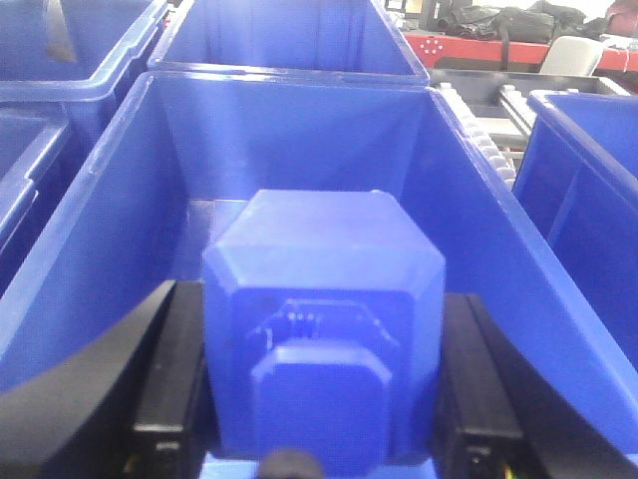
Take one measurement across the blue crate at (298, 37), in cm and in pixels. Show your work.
Actual size ≈ 33.2 cm
Edges: (167, 31), (406, 42)
Apparent size = √((406 - 167)² + (42 - 31)²) = 239 px
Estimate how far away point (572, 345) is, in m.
0.302
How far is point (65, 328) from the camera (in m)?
0.327
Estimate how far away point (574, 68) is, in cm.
200.0
